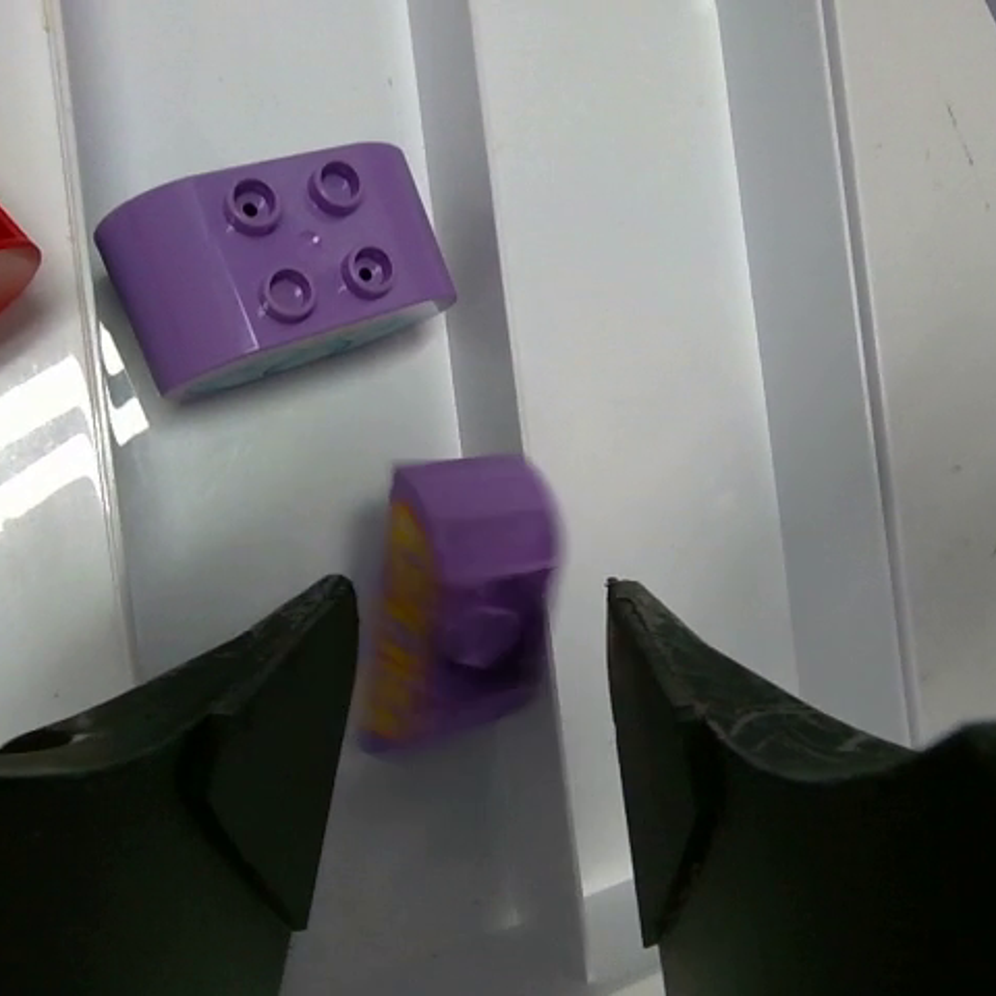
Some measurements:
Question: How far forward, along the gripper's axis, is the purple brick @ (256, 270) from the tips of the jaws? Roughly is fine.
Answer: 4 centimetres or so.

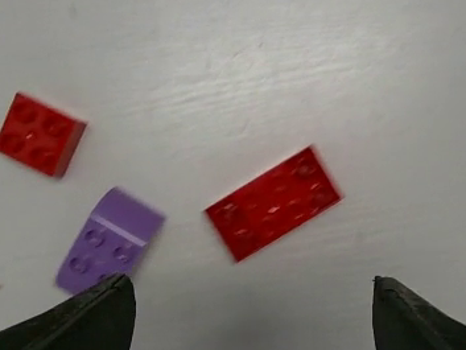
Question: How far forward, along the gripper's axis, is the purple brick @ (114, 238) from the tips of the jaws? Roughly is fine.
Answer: 8 centimetres or so.

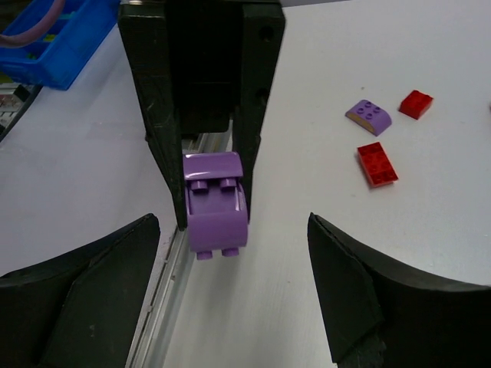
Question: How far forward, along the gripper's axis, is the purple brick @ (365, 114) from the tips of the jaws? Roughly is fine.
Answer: 28 centimetres or so.

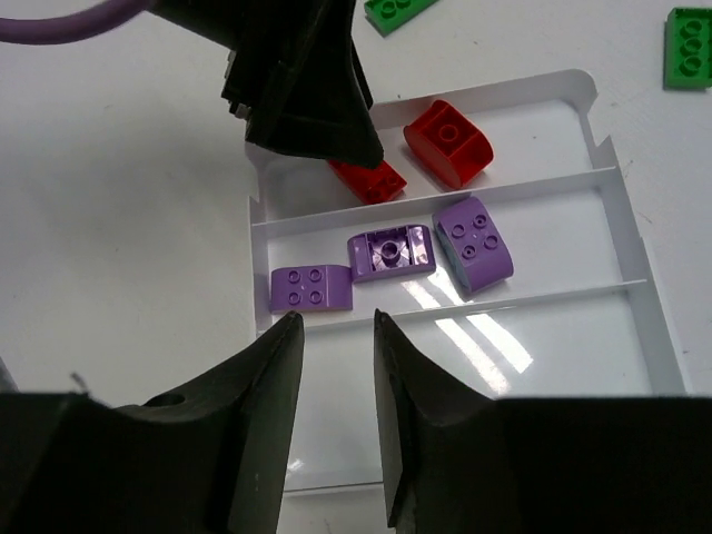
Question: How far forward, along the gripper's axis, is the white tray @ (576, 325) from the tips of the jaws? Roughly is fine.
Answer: 9 centimetres or so.

